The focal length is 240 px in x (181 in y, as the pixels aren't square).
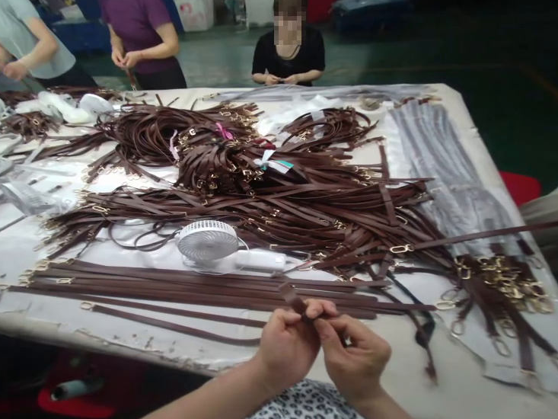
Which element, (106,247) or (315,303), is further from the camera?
(106,247)

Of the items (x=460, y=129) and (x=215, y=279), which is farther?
(x=460, y=129)

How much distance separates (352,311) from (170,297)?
508 millimetres

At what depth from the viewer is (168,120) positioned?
1151 millimetres

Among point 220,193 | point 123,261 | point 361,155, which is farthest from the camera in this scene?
point 361,155

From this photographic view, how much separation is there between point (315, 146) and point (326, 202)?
455 millimetres

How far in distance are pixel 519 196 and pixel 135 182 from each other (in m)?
1.833

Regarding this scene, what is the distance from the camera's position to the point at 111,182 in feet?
3.326

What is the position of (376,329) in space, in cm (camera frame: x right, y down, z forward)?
(24.2, 40.2, 61.3)

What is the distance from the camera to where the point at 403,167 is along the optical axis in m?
1.103

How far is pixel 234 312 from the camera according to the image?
606mm

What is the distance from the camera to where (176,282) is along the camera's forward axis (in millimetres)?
674

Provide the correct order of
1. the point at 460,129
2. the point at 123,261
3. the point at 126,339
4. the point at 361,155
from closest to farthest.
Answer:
the point at 126,339 → the point at 123,261 → the point at 361,155 → the point at 460,129

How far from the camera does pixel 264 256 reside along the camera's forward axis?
719 millimetres

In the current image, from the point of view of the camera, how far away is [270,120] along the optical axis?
1.368 meters

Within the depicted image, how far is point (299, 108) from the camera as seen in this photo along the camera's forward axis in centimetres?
140.9

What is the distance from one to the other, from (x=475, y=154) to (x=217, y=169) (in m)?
1.080

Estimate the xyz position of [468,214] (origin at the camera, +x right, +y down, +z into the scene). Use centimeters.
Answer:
(54.0, 2.6, 81.7)

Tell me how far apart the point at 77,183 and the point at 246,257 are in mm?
990

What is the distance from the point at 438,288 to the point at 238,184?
28.83 inches

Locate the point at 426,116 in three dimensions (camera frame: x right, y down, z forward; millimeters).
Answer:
(686, -585, 1382)

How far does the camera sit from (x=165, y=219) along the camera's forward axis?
0.829 meters

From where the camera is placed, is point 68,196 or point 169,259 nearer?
point 169,259
